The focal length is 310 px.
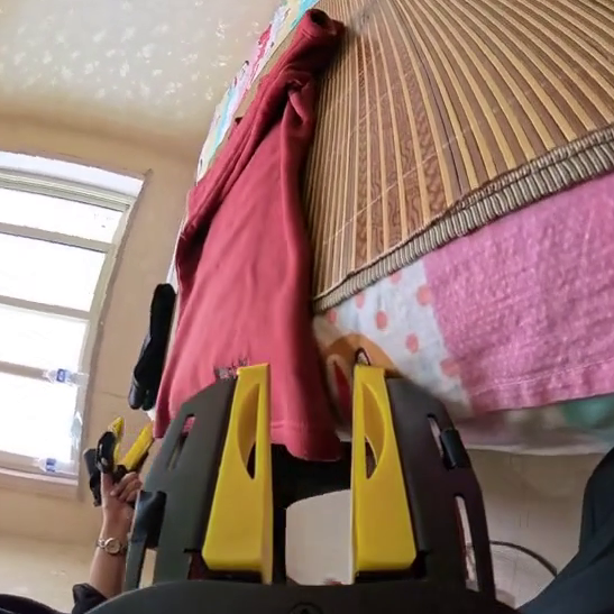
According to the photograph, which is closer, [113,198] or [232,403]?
[232,403]

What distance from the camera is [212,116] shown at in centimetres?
186.2

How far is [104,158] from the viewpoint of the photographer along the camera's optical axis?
6.231 ft

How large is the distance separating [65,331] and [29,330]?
25.2 cm

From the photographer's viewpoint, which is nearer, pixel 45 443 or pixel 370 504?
pixel 370 504

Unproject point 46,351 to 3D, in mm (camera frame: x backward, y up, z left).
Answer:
(-1533, -190, 1602)

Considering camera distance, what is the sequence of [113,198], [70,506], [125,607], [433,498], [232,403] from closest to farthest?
1. [125,607]
2. [433,498]
3. [232,403]
4. [70,506]
5. [113,198]

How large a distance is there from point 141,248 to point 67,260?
0.561 meters

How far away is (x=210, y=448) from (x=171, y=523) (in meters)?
0.024

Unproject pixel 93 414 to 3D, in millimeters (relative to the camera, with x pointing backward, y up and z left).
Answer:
(-1493, -564, 1244)

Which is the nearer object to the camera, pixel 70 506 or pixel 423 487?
pixel 423 487

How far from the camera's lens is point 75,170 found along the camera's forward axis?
71.21 inches

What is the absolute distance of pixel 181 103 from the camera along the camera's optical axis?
1.765 metres

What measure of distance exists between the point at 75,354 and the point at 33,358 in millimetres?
291

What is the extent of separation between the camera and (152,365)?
2.831 ft

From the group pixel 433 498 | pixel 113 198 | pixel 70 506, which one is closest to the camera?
pixel 433 498

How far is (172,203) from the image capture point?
2038 mm

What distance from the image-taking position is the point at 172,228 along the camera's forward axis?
78.44 inches

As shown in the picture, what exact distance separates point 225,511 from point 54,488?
209.0 cm

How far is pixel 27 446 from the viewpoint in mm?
1298

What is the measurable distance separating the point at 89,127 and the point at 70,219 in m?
0.699

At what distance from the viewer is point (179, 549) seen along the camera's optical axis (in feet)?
0.165

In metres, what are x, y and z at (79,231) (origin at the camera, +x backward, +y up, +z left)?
(-1.901, 0.612, 1.597)
